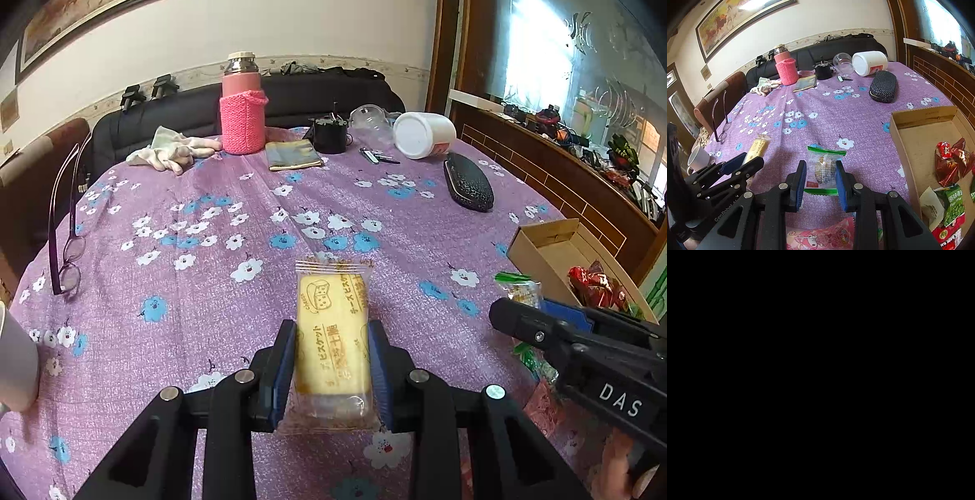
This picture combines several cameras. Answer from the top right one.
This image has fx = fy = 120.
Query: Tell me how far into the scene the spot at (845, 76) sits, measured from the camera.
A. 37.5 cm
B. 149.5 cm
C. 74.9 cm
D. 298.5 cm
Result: A
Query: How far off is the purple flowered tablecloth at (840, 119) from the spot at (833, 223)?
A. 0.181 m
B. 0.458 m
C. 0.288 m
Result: A
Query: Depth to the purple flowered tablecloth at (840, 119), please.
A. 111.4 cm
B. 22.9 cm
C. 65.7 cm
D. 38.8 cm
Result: B
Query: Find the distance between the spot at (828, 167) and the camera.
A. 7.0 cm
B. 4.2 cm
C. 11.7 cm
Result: C
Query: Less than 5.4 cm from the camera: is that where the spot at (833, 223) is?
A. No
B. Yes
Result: A
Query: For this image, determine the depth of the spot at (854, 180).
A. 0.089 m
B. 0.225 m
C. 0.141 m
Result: A
